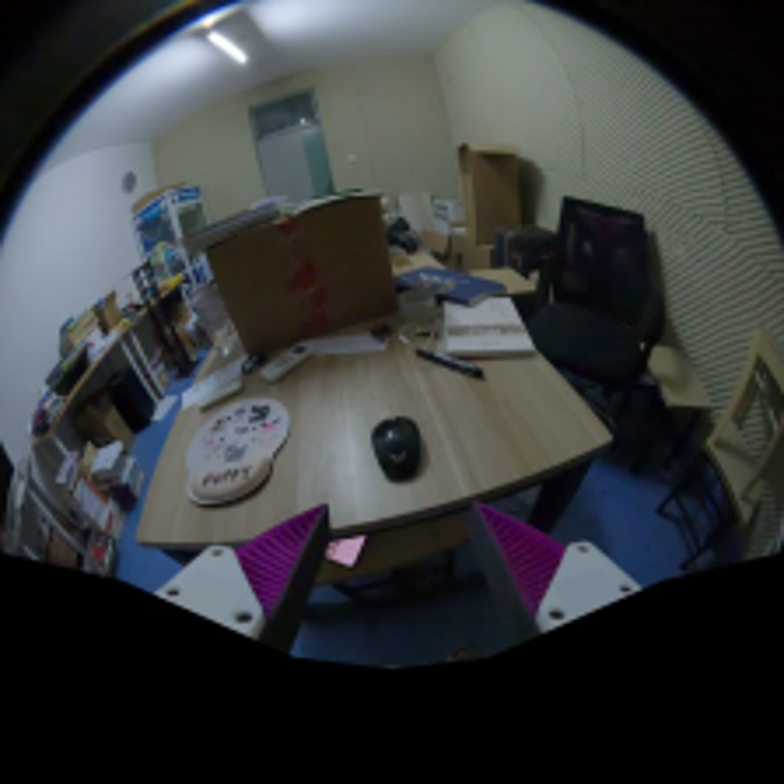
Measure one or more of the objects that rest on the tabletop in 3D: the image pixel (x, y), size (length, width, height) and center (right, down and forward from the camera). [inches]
- black computer mouse: [397, 442], [3.0, 2.7, 1.5], [0.4, 3.0, 16.1] in

